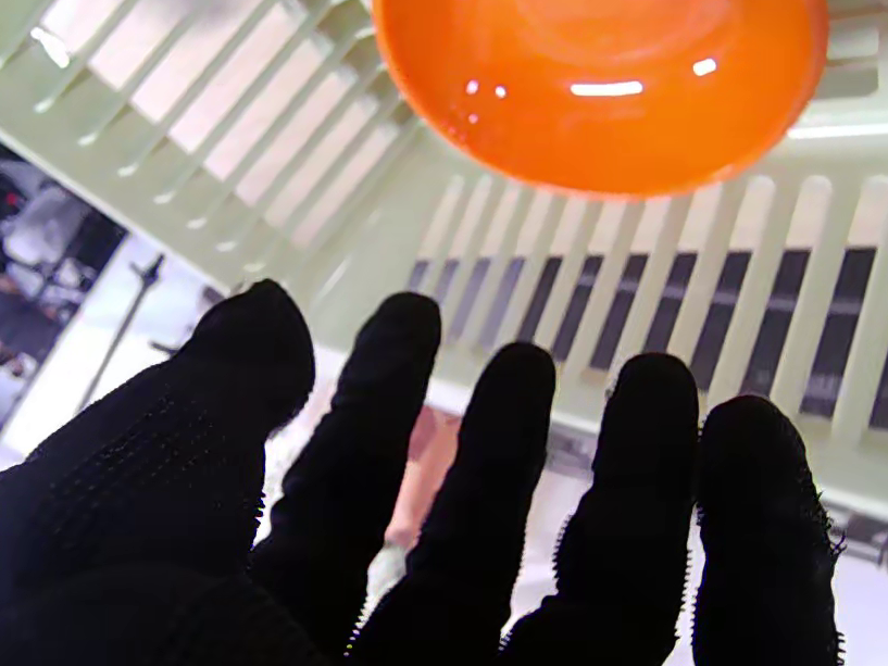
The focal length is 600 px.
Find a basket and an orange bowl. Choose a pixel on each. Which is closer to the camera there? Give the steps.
Basket: pixel (169, 67), depth: about 27.3 cm
Orange bowl: pixel (609, 65), depth: about 23.1 cm
Comparison: 23.1 < 27.3
Closer to the camera: orange bowl
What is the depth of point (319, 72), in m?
0.31
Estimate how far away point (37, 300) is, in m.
2.95
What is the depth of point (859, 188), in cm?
22.9
